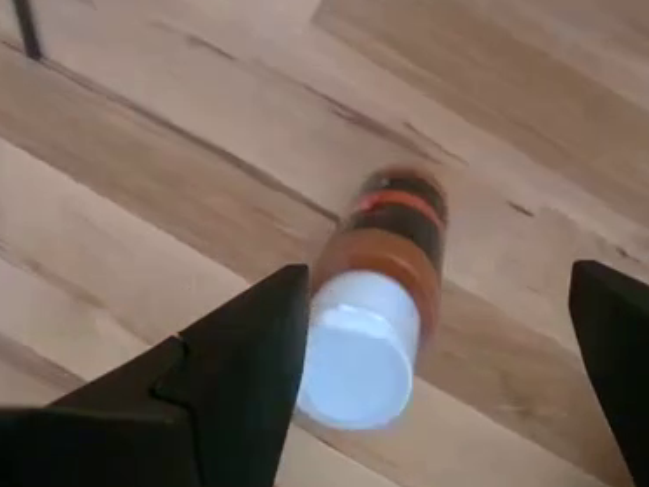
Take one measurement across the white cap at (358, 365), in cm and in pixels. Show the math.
Actual size ≈ 3.5 cm
Endpoints: (349, 428), (373, 273)
Size in the image = √((373 - 349)² + (428 - 273)²) = 157 px
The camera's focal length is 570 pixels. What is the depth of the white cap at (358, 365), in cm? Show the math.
Depth = focal length · actual size / size in the image = 570 · 3.5 / 157 = 12.7 cm
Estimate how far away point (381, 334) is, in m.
0.120
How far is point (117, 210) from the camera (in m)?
0.223
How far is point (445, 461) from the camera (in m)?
0.238
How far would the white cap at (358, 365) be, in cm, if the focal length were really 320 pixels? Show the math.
Depth = focal length · actual size / size in the image = 320 · 3.5 / 157 = 7.1 cm
